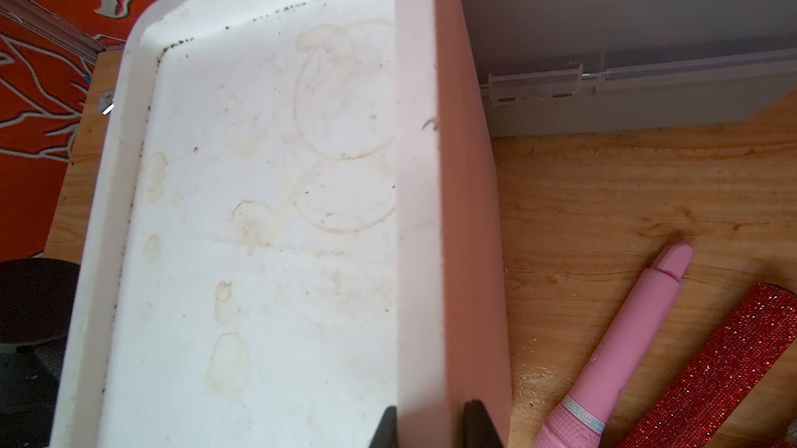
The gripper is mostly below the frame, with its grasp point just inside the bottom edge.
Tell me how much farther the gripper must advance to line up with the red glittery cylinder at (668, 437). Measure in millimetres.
106 mm.

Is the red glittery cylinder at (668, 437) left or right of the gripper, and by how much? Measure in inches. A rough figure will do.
Right: 7 in.

